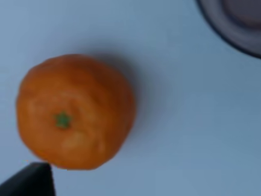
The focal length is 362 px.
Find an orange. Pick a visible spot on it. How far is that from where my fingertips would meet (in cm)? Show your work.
Where the fingertips would meet: pixel (196, 178), depth ≈ 12.0 cm
Orange: pixel (74, 111), depth ≈ 20.9 cm
Forward = object depth - fingertip depth = 20.9 - 12.0 = 8.9 cm
Right of the fingertips ≈ -6.6 cm
Down from the fingertips ≈ -1.5 cm
Distance = √(forward² + right² + down²) = √(8.9² + (-6.6)² + (-1.5)²) = 11.2 cm
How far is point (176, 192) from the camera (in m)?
0.265
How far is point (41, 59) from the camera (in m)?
0.255
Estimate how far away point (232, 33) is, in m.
0.244
